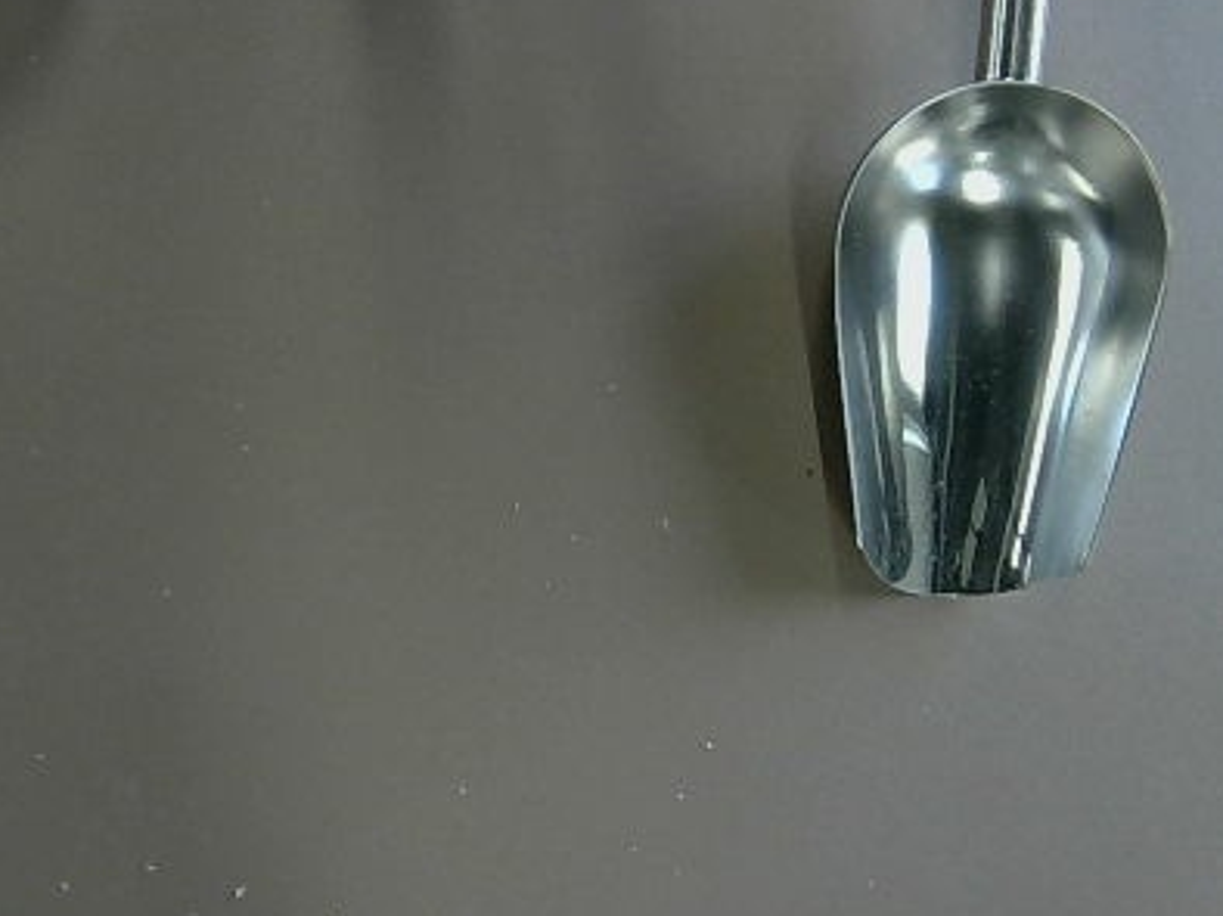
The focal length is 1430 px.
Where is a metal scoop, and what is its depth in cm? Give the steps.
Location: (1004, 218)
Endpoints: (858, 172), (1153, 172)
Span in pixels = 1153 - 858 = 295 px
Physical span ~ 8.3 cm
Depth = focal length * physical span / span in pixels = 1430 * 8.3 / 295 = 40.2 cm
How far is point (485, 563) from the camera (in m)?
0.409
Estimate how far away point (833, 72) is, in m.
0.443
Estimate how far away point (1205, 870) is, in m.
0.426
